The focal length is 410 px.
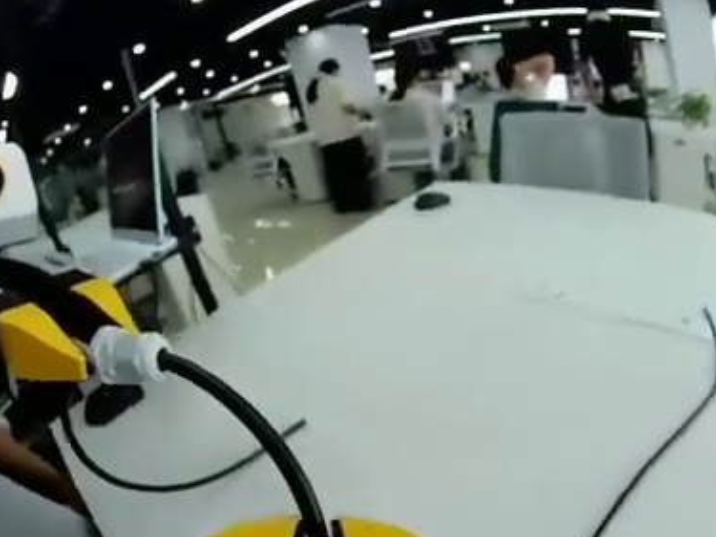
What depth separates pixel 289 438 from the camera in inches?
14.86

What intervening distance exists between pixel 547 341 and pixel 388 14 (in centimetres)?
655.9

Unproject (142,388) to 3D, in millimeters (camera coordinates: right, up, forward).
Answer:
(-295, -161, 481)

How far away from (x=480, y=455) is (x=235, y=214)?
4773 mm

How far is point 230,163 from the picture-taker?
538.1 centimetres

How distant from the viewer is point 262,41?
5.377 meters

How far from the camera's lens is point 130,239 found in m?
0.691

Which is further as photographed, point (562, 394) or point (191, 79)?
point (191, 79)

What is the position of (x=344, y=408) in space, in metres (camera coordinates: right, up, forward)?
(-0.012, -0.146, 0.408)

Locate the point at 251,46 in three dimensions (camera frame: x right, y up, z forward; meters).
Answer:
(-1.485, 3.445, 5.378)

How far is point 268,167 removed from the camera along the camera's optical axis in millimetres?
4933

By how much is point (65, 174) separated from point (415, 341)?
577.8 centimetres

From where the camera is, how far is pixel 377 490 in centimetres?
30.4

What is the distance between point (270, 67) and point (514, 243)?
5.942 metres

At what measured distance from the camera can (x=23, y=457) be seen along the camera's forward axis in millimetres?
567

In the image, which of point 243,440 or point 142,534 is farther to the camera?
point 243,440

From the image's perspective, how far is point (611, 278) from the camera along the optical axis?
55.4 cm

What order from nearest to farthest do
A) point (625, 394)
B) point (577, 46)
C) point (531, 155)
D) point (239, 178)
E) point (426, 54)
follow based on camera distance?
point (625, 394)
point (531, 155)
point (577, 46)
point (426, 54)
point (239, 178)

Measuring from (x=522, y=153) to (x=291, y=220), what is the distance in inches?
126.39

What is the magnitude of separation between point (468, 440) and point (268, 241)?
11.387ft

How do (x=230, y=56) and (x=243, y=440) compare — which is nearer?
(x=243, y=440)

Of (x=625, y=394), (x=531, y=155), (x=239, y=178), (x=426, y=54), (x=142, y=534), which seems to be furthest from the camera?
(x=239, y=178)

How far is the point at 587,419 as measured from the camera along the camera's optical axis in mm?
328
